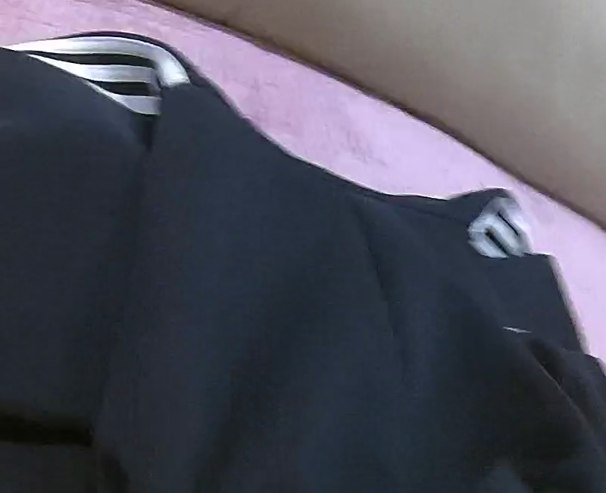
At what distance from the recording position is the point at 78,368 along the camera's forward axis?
7.09 inches

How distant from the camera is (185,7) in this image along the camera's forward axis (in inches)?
19.93

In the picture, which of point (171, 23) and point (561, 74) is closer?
point (171, 23)

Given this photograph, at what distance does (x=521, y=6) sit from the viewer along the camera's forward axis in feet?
1.920

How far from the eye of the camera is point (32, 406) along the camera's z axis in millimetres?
169

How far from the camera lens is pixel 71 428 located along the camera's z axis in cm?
17.6

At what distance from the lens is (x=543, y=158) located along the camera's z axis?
29.51 inches

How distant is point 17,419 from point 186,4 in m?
0.442

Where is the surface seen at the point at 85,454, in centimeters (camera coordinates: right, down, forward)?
(-7.7, 6.8, 17.8)

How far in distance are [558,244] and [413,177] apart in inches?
9.18

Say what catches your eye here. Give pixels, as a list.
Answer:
- dark navy garment (263, 322)
- striped cuffs (112, 68)

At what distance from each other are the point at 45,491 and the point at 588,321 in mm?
523

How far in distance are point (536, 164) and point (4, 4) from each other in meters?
0.678

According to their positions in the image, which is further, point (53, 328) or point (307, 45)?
point (307, 45)

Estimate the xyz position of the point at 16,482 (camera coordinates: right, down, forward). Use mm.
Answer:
(-97, 72, 159)

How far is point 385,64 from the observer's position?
601 mm

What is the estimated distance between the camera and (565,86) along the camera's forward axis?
673mm

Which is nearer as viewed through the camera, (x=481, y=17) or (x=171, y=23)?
(x=171, y=23)
